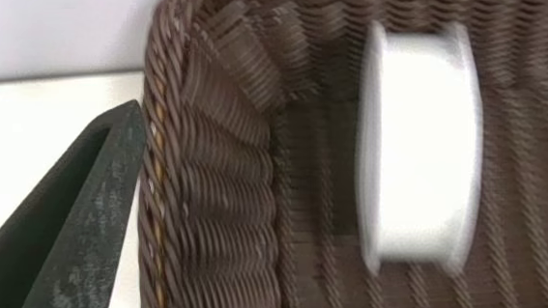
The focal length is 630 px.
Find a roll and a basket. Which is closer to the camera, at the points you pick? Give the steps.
Roll: at (419, 159), depth ≈ 23.2 cm
Basket: at (207, 228), depth ≈ 26.1 cm
Depths: 23.2 < 26.1
Closer to the camera: roll
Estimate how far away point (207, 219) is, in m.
0.263
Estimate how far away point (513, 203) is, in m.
0.318
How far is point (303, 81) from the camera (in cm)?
32.7
